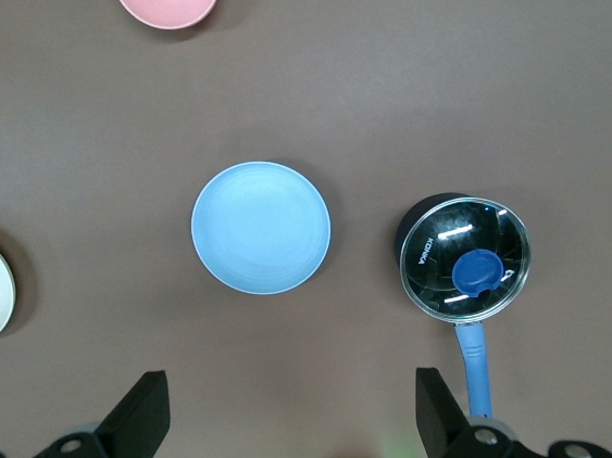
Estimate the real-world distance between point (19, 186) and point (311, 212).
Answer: 434 mm or so.
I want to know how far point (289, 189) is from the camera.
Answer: Maybe 614 mm.
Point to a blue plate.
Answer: (262, 228)
